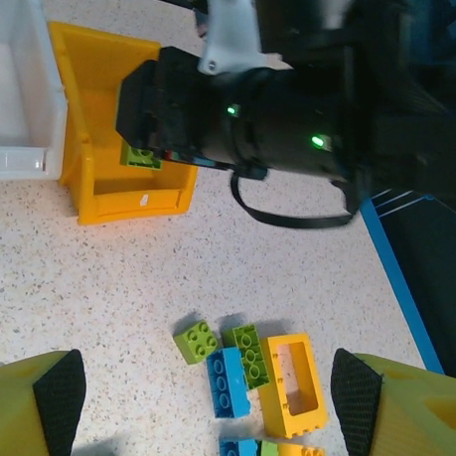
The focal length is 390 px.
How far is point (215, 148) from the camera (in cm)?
23.4
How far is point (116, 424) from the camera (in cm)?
32.6
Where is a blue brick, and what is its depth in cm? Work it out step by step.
Pixel: (228, 388)
Edges: (222, 348), (233, 417)
Size in the image = √((233 − 222)² + (417 − 348)²) = 70 px
Physical size ≈ 6.3 cm
Depth = focal length × physical size / size in the image = 390 × 6.3 / 70 = 35.1 cm
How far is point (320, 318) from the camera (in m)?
0.51
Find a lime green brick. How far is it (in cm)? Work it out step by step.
Pixel: (198, 342)
Edges: (182, 352), (212, 333)
Size in the image = √((212 − 182)² + (352 − 333)²) = 36 px
Physical size ≈ 3.5 cm
Depth = focal length × physical size / size in the image = 390 × 3.5 / 36 = 37.9 cm
